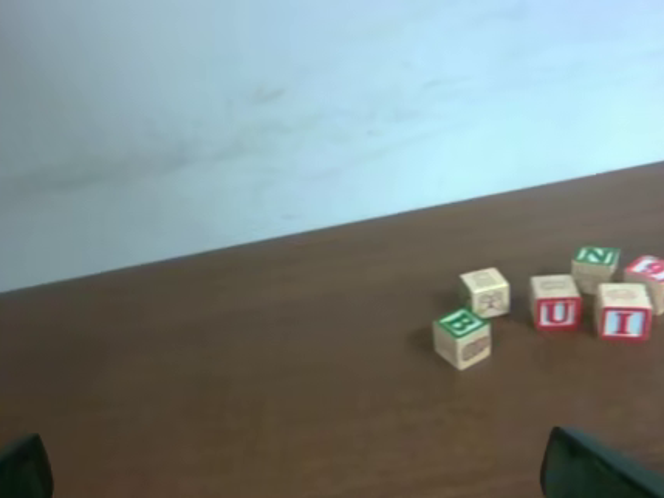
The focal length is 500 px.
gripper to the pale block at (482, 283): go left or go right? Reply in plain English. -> Right, as far as I can tell.
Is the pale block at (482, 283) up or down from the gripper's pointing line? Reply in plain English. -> It's down.
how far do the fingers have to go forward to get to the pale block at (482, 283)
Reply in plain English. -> I'd say 29.9 cm.
